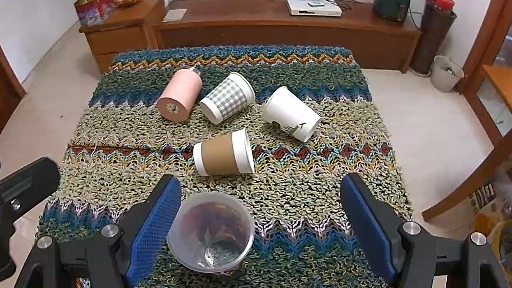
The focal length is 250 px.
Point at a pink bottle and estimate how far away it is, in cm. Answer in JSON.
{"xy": [179, 94], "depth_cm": 44.6}
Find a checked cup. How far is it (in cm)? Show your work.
Pixel: (227, 98)
Opposite edges: (216, 86), (238, 112)
Apparent size = sqrt((238 - 216)^2 + (112 - 86)^2) = 34 px
True size ≈ 6.2 cm
Depth = focal length * true size / apparent size = 250 * 6.2 / 34 = 45.6 cm
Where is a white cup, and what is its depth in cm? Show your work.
Pixel: (290, 113)
Opposite edges: (267, 100), (316, 127)
Apparent size = sqrt((316 - 267)^2 + (127 - 100)^2) = 56 px
True size ≈ 9.3 cm
Depth = focal length * true size / apparent size = 250 * 9.3 / 56 = 41.5 cm
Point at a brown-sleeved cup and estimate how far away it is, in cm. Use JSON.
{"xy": [223, 152], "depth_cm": 36.1}
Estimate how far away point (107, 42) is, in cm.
132.5
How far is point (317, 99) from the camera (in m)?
0.52
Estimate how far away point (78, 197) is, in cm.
35.0
